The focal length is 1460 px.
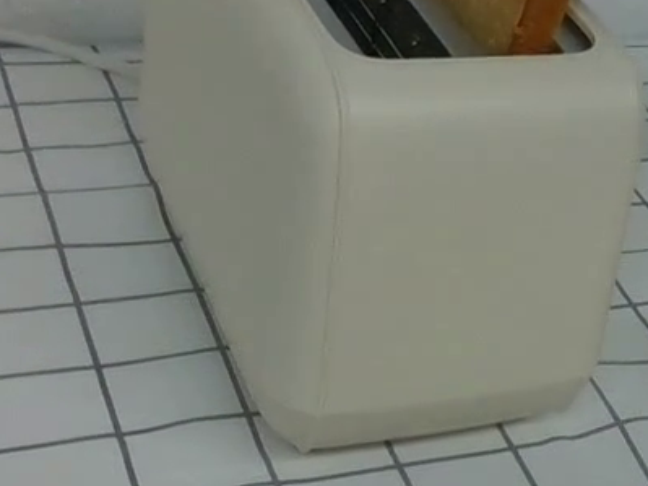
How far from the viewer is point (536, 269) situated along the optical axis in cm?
50.9

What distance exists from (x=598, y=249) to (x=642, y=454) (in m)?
0.114

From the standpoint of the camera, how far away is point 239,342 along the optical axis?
56.3cm

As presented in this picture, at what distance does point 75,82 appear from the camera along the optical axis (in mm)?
776

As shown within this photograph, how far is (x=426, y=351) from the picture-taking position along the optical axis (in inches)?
20.45

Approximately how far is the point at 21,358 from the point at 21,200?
0.111m

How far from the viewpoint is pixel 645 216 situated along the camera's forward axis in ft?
2.434

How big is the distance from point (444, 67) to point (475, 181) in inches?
1.53

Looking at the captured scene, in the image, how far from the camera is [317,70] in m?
0.464

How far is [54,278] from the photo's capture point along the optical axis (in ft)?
2.096

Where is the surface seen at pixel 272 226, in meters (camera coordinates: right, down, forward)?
(-0.017, -0.005, 0.511)

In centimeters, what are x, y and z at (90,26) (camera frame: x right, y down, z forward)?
(-12.1, -11.4, 81.7)

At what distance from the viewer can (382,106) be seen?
1.497 ft

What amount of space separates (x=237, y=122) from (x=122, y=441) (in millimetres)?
127

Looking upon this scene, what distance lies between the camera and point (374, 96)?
45.6cm

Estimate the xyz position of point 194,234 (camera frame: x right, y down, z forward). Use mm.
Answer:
(-52, -3, 617)
